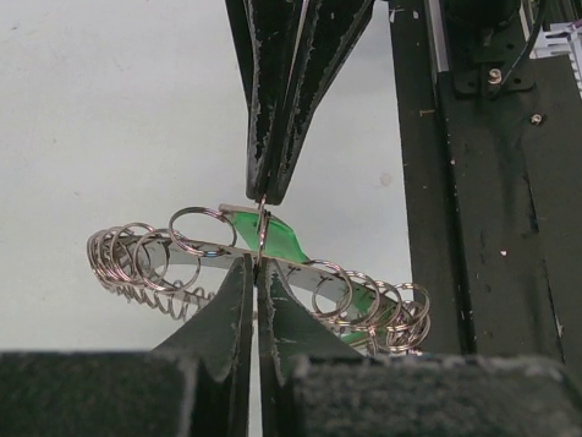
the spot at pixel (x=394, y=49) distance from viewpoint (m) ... 0.493
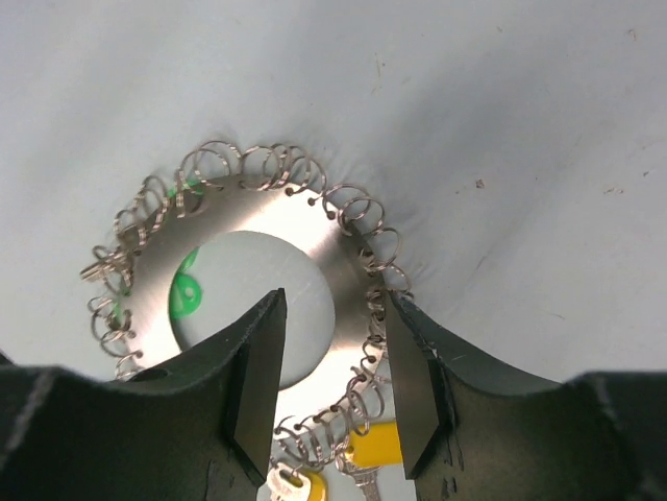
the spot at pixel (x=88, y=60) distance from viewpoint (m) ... 0.201
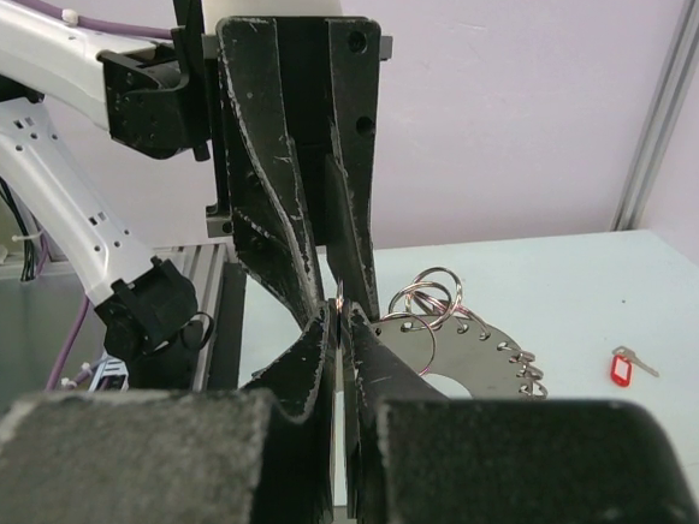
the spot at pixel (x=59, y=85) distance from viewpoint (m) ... 0.324
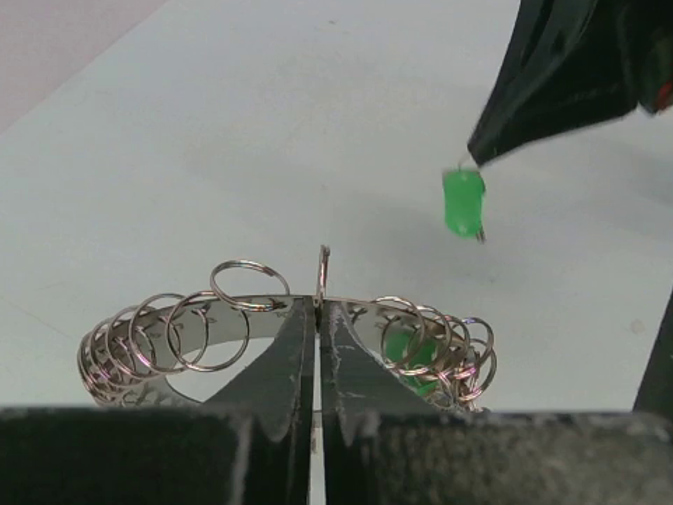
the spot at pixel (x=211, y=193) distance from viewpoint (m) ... 0.558
